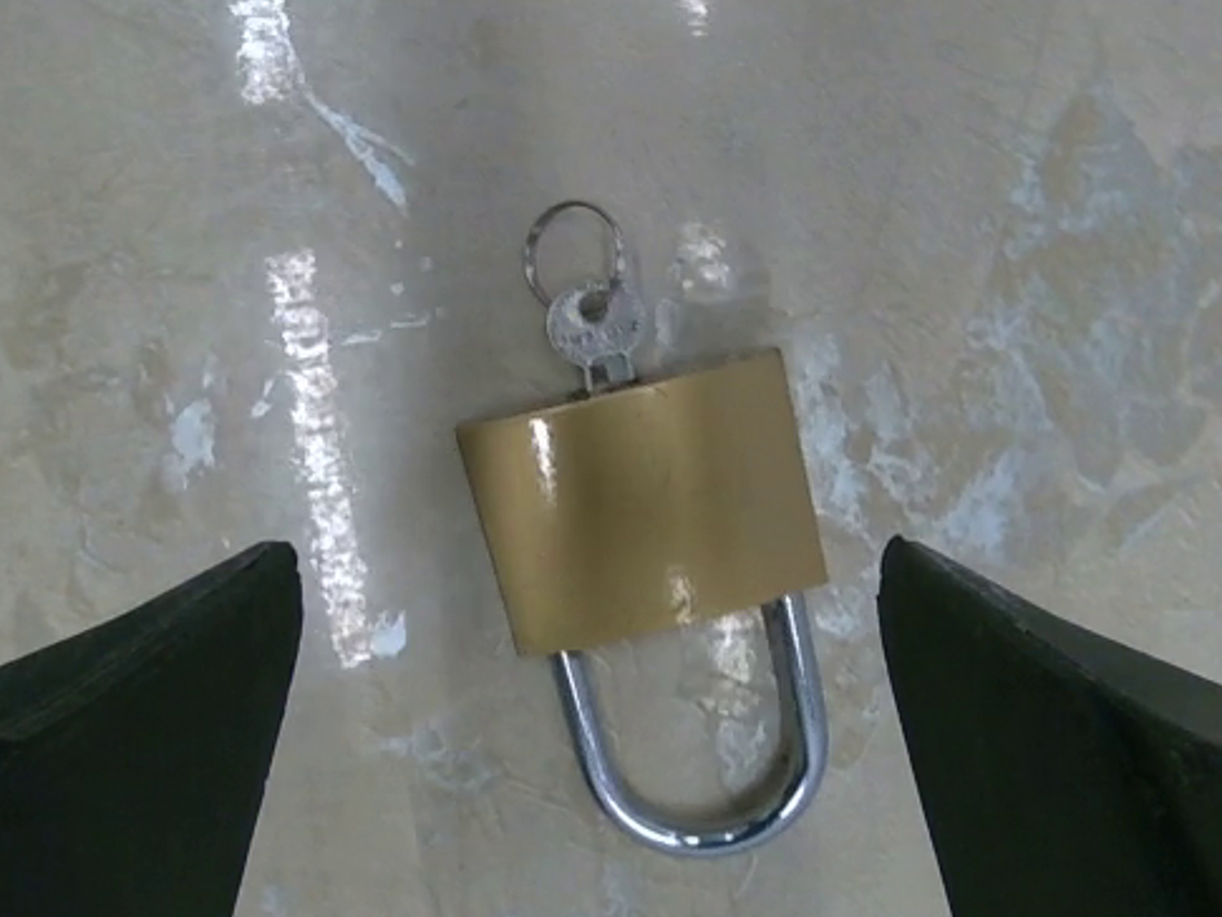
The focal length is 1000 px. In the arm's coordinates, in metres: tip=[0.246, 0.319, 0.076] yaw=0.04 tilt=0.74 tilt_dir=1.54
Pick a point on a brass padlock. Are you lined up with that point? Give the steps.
Brass padlock: pixel (641, 505)
Going straight down, the gripper lands at: (575, 503)
Offset right in the image ≈ 0.013 m
Offset up in the image ≈ -0.001 m
Image right, in the arm's axes = (cos(yaw), sin(yaw)) = (cos(0.04), sin(0.04)) = (0.999, 0.040)
Image up, in the arm's axes = (-sin(yaw), cos(yaw)) = (-0.040, 0.999)
Move = offset right · image right + offset up · image up = 0.013 · (0.999, 0.040) + (-0.001) · (-0.040, 0.999) = (0.013, 0.000) m
Target = tip + move = (0.246, 0.319) + (0.013, 0.000) = (0.259, 0.319) m
Length of the move = √(0.013² + 0.000²) = 0.013 m
Lined up (within 0.02 m)? 0.013 < 0.02, so yes
